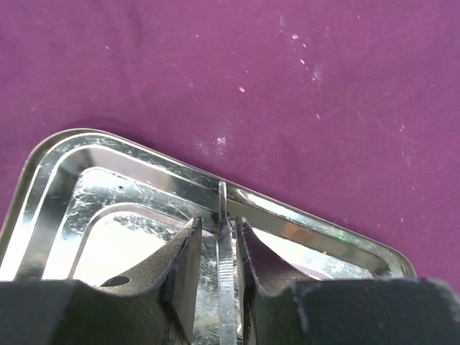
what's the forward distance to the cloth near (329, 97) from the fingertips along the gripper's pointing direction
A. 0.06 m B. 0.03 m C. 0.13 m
A. 0.06 m
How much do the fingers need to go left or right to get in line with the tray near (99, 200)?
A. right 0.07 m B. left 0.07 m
B. left 0.07 m
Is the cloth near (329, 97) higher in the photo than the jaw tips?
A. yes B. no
A. yes
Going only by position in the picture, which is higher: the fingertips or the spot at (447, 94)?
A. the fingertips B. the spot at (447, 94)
B. the spot at (447, 94)
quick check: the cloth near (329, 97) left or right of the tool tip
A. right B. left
A. right
